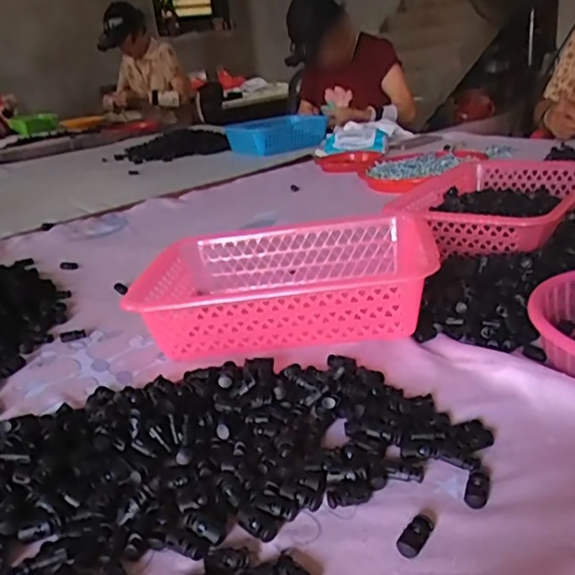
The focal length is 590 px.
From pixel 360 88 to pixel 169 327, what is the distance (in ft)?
4.640

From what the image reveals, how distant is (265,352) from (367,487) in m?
0.209

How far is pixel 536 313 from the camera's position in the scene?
48.4 cm

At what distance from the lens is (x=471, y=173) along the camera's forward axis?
90.9 centimetres

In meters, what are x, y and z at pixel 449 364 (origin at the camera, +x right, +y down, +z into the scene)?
(0.145, 0.069, 0.525)

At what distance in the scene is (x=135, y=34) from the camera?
2.292m

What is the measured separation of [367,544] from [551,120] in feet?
3.801

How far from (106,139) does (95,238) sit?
122.9 centimetres

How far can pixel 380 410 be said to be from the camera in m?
0.466

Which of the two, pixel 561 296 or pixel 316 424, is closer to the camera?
pixel 316 424

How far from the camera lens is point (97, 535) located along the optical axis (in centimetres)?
37.6

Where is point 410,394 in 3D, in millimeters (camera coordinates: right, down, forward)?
(104, 91, 497)

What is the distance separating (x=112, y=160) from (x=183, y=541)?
1482 millimetres

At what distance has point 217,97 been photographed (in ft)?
7.933

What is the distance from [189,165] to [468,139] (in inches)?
27.81

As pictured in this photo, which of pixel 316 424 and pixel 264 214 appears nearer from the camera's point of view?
pixel 316 424

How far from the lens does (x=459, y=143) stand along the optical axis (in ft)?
4.478

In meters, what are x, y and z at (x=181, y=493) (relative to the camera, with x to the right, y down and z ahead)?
(-0.073, 0.142, 0.404)

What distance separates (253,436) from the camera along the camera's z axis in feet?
1.509

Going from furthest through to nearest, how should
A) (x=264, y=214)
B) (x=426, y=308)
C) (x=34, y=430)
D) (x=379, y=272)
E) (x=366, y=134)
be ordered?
(x=366, y=134) → (x=264, y=214) → (x=379, y=272) → (x=426, y=308) → (x=34, y=430)

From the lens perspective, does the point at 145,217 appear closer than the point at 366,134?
Yes

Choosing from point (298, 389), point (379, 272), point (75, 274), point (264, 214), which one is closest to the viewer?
point (298, 389)

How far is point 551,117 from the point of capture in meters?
1.257
